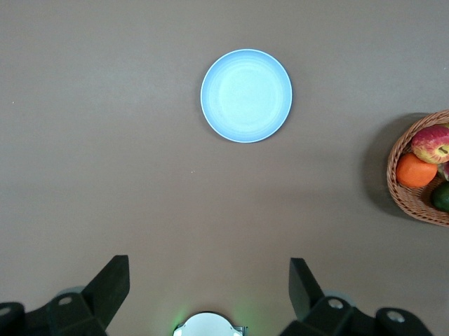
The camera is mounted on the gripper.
Which way the light blue plate at x=247, y=85 moves to reach the apple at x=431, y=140, left or right in the image: right.
The vertical direction in the picture that takes the apple to the light blue plate at x=247, y=85 is up.
